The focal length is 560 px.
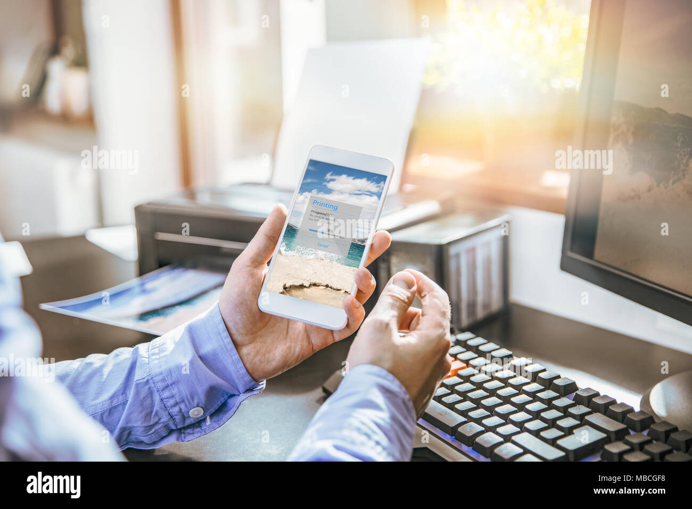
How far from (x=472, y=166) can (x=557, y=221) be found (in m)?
0.31

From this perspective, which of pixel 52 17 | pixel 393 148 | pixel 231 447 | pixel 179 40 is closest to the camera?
pixel 231 447

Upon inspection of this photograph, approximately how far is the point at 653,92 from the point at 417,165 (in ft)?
2.36

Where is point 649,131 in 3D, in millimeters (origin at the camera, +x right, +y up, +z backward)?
(324, 132, -600)

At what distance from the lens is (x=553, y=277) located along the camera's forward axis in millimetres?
958

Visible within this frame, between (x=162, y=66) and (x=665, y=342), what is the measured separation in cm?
153

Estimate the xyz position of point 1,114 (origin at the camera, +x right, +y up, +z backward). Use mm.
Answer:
(-1353, 549, -2205)

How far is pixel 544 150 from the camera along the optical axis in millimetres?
1063

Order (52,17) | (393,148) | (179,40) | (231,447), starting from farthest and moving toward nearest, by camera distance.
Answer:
1. (52,17)
2. (179,40)
3. (393,148)
4. (231,447)

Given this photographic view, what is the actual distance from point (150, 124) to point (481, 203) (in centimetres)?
114

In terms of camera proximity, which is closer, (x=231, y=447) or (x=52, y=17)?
(x=231, y=447)

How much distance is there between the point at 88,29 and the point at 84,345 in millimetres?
1316

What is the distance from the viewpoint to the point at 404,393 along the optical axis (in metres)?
0.44

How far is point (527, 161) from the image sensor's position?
109 cm

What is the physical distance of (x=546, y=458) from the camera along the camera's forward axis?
454 mm

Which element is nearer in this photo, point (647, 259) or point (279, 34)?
point (647, 259)

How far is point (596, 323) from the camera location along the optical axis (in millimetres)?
900

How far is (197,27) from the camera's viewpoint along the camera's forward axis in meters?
1.62

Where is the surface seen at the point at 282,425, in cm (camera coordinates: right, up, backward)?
(-7, -19, -63)

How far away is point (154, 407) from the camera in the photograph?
0.60 meters

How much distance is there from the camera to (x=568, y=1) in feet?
3.28

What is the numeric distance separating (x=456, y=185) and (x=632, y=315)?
41 centimetres

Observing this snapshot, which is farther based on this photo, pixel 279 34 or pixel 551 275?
pixel 279 34
